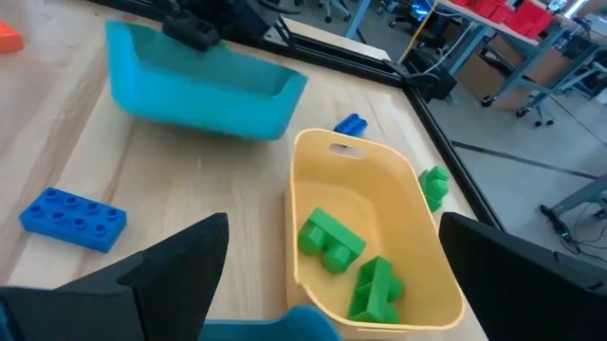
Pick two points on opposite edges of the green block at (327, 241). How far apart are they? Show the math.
Real size ≈ 5.9 cm
Edges: (304, 225), (353, 260)
Apparent size = √((353 - 304)² + (260 - 225)²) = 60 px
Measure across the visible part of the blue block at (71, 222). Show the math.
Real size ≈ 3.5 cm
Edges: (66, 240), (79, 197)
Apparent size = √((79 - 66)² + (240 - 197)²) = 45 px
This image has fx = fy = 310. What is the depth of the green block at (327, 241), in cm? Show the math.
Distance from the camera = focal length × real size / apparent size = 310 × 5.9 / 60 = 30.5 cm
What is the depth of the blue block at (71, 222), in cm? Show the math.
Distance from the camera = focal length × real size / apparent size = 310 × 3.5 / 45 = 24.1 cm
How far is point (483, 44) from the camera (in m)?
3.468
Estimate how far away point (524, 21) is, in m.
2.561
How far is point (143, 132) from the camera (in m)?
0.339
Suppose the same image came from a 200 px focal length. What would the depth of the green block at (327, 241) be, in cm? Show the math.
Distance from the camera = focal length × real size / apparent size = 200 × 5.9 / 60 = 19.7 cm
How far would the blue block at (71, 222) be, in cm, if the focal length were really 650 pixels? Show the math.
Distance from the camera = focal length × real size / apparent size = 650 × 3.5 / 45 = 50.6 cm
